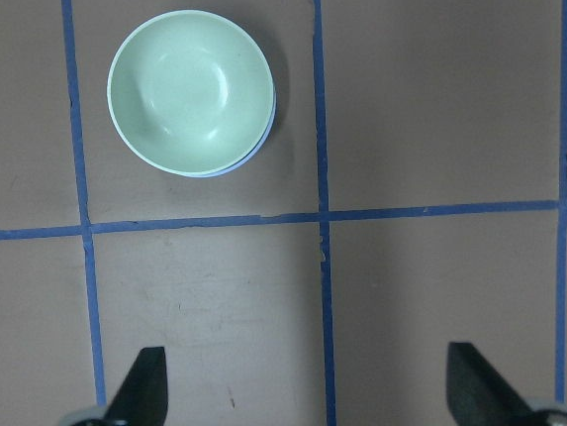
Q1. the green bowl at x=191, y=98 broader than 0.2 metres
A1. No.

